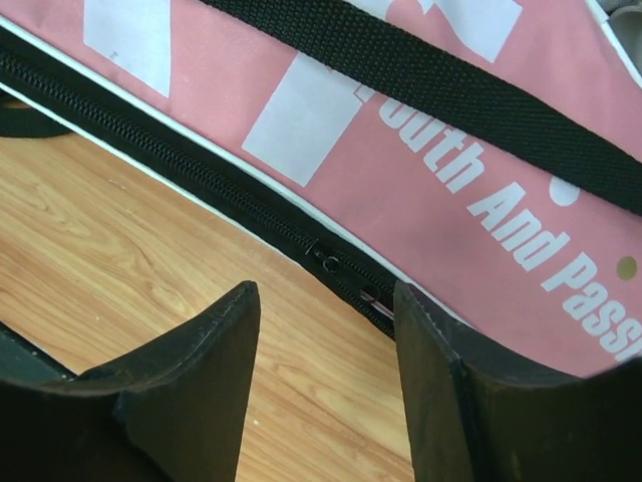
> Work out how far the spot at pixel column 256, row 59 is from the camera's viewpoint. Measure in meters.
0.143 m
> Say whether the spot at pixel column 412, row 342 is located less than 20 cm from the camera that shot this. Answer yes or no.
yes
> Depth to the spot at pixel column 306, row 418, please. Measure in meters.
0.245 m
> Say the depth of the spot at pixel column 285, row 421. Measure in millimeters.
247 mm
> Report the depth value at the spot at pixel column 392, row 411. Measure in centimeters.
23.7 cm
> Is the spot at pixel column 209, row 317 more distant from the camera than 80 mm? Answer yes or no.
yes
